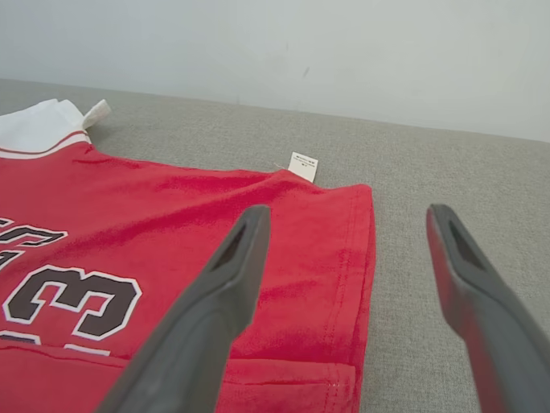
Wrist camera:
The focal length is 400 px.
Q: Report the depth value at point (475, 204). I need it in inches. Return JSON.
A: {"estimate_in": 13.3}
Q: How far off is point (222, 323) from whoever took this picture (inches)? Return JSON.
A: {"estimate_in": 3.2}
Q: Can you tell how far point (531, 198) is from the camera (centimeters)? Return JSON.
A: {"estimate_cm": 35.1}
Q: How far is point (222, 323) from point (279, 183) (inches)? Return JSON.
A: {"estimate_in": 10.0}
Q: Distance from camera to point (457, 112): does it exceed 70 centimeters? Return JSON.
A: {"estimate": false}
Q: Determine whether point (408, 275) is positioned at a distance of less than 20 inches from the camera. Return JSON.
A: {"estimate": true}
